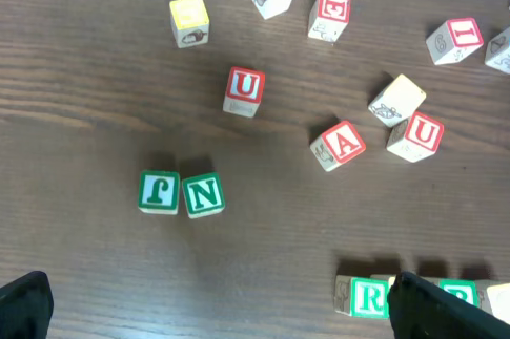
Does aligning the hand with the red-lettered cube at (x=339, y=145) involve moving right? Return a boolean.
true

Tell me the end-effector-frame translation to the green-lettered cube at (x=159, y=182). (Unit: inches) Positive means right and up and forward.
[-1.7, -2.1, +6.5]

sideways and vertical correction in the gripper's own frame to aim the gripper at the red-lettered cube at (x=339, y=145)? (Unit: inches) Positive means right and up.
[+4.0, -1.3]

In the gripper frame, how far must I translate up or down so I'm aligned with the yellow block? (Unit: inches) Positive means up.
+2.7

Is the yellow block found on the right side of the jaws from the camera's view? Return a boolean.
false

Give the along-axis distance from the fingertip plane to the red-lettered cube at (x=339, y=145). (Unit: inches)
7.7

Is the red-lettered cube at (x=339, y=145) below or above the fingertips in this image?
above

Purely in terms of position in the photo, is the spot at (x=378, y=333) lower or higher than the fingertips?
lower

